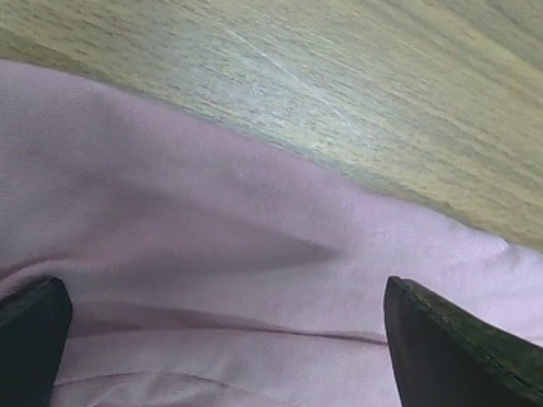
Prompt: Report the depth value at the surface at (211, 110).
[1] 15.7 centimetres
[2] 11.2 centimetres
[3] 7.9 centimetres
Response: [1]

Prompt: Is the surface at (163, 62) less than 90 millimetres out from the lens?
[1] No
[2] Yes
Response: [1]

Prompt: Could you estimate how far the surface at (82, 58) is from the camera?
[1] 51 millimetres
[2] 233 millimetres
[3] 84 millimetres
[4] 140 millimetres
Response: [4]

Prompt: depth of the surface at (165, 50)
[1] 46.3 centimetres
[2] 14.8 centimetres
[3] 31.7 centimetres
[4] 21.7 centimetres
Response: [2]

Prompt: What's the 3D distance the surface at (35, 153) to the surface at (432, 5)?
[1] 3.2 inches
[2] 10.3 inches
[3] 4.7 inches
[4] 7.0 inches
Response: [3]

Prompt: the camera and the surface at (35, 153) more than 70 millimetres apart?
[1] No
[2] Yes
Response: [2]

